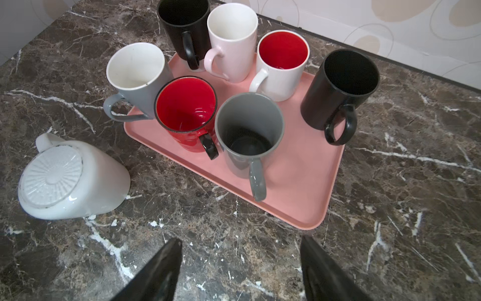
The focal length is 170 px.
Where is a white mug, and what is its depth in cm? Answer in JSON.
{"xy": [233, 21], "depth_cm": 28.9}
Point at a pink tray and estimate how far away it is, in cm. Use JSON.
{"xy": [301, 172], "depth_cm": 28.7}
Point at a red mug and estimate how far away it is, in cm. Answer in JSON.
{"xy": [186, 100], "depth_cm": 27.6}
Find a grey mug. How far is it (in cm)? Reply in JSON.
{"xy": [249, 118], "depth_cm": 24.3}
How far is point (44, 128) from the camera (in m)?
0.324
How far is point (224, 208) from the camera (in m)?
0.272
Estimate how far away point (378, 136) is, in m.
0.312
